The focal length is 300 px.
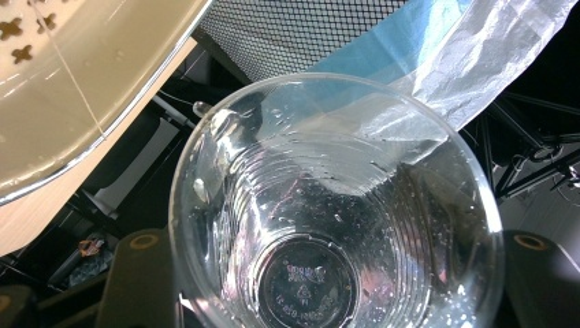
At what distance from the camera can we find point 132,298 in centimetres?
5.4

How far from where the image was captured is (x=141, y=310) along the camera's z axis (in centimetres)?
5.2

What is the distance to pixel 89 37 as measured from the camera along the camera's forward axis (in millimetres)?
231

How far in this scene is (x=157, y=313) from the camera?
51mm

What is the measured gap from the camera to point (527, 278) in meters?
0.06

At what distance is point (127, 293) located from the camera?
0.179ft

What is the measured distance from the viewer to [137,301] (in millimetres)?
53

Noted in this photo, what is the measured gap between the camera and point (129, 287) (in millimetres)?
55

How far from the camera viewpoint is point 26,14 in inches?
7.38
